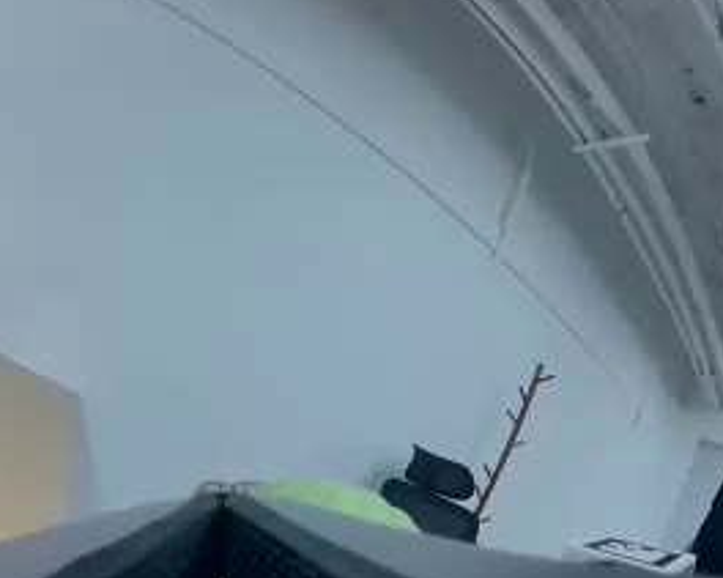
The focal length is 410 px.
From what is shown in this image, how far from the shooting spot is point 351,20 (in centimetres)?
161.9

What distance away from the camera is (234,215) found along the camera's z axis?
133.8 centimetres

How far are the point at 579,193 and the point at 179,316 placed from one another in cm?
236.9

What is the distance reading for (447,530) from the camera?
1.503 metres

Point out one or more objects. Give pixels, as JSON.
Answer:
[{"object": "cabbage", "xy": [324, 499]}]

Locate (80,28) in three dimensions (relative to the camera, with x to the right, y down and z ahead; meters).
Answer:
(-0.862, -0.899, 1.015)

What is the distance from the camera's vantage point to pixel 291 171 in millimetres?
1456

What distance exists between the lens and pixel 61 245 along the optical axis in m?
1.022

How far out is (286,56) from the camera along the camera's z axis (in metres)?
1.441

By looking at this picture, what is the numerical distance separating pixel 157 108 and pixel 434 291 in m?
1.315

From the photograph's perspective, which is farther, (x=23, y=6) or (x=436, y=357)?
(x=436, y=357)

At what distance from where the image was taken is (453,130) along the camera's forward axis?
1921mm

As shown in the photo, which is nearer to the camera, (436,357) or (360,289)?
(360,289)

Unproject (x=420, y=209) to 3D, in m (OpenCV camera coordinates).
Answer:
(0.252, -0.330, 1.792)

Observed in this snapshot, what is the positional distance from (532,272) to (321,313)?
125.5cm

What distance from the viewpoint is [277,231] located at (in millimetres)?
1431

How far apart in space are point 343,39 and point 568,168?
1552 millimetres

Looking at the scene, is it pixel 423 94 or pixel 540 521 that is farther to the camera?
pixel 540 521
